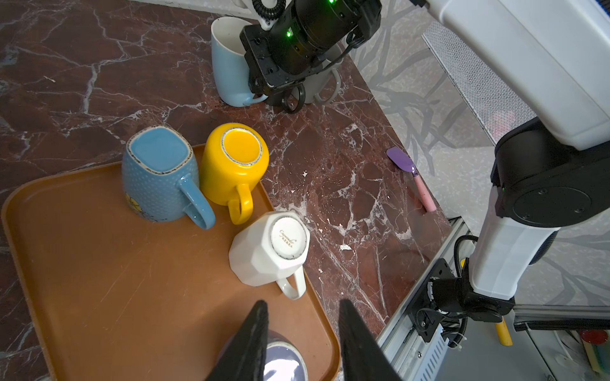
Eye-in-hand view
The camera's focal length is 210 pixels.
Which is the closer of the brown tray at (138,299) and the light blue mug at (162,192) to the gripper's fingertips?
The light blue mug
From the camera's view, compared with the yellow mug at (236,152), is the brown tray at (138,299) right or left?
Left
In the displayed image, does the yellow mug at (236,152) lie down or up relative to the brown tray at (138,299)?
Up
